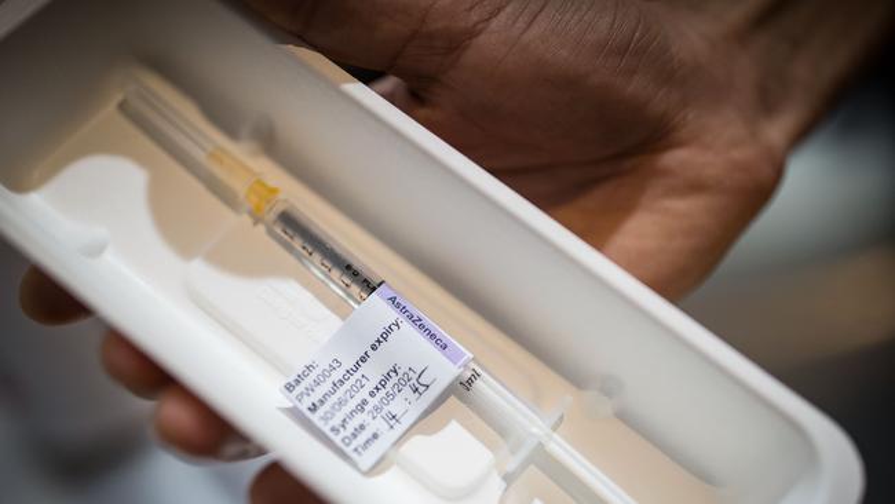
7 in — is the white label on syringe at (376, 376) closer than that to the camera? no
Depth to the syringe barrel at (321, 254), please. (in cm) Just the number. 29.1
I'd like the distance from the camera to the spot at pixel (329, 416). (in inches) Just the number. 10.6
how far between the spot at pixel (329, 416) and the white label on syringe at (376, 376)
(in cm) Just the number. 1.4
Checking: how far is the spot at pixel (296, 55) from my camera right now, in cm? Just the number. 28.1
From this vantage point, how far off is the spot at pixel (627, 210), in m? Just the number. 0.350
